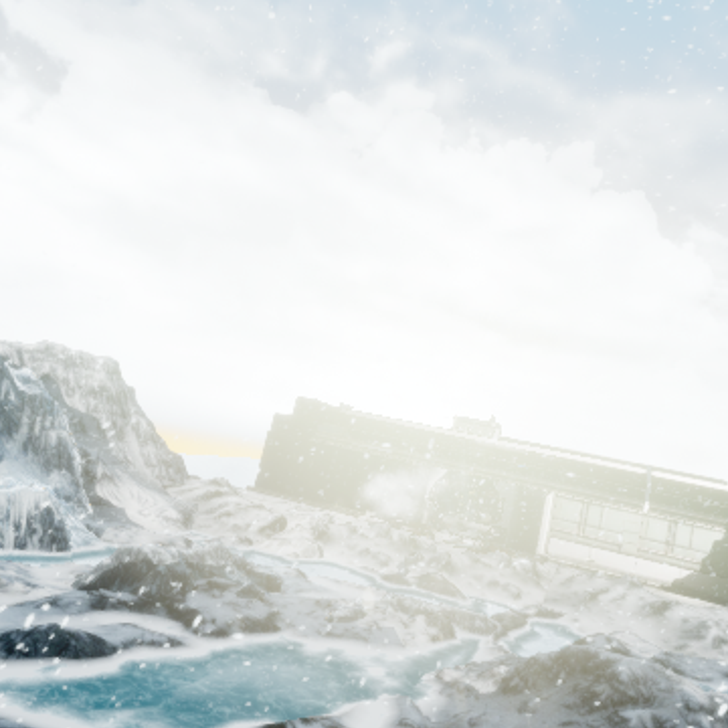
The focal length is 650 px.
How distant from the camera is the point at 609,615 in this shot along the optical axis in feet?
70.1

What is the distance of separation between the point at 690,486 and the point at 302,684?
2148 cm

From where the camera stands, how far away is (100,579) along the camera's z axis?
625 inches

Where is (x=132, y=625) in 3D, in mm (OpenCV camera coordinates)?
(-4544, 5336, 14177)

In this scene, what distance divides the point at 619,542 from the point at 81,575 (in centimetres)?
1976

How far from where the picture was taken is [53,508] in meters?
19.6

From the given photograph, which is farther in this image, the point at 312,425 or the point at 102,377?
the point at 312,425

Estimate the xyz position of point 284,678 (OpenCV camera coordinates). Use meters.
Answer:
(-1.46, 6.30, 13.52)

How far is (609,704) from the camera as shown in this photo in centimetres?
1138

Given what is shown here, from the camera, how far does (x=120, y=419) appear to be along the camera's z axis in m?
29.6

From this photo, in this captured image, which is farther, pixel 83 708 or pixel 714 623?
pixel 714 623

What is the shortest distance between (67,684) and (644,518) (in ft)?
71.2

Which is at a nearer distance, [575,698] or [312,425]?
[575,698]

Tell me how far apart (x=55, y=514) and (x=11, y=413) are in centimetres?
672

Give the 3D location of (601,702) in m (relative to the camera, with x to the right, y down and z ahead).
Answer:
(4.39, 6.18, 11.46)

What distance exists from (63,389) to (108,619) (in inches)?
648

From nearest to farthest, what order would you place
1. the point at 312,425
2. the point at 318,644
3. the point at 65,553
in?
the point at 318,644
the point at 65,553
the point at 312,425

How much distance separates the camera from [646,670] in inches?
479

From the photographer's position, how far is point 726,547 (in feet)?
79.9

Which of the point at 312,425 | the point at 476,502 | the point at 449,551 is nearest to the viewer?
the point at 449,551

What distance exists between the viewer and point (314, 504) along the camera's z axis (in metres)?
30.7

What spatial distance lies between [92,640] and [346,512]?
18012 millimetres

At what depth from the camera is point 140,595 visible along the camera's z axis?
15522 mm
